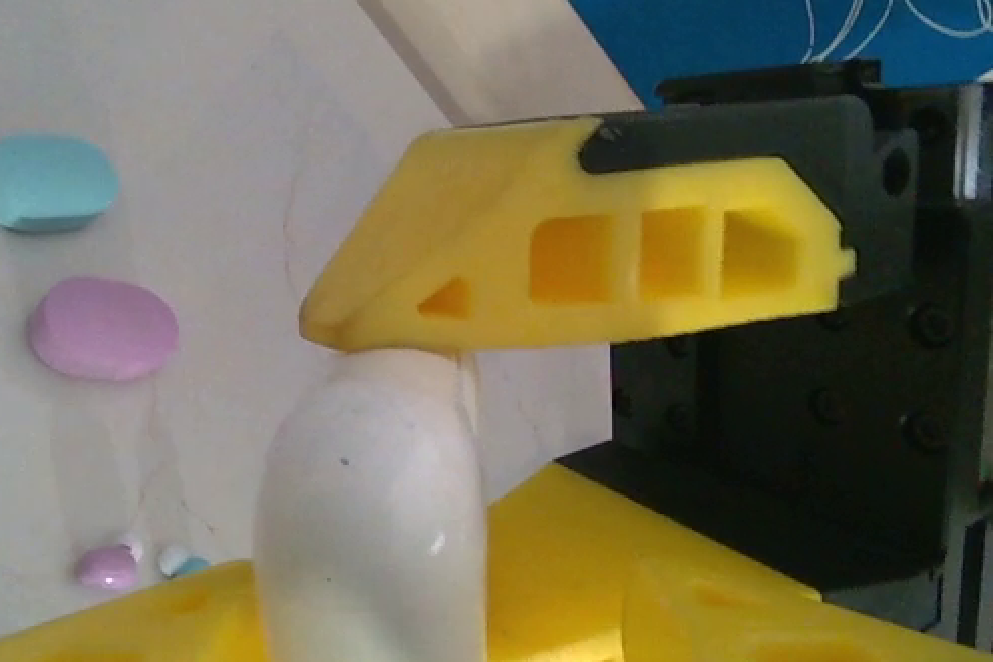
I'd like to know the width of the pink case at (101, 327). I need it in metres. The true width of the pink case at (101, 327) is 0.060m.
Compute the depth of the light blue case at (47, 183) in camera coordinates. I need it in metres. In camera coordinates, the light blue case at (47, 183) has a depth of 0.343m.
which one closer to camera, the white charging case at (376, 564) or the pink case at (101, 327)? For the white charging case at (376, 564) versus the pink case at (101, 327), closer to the camera is the white charging case.
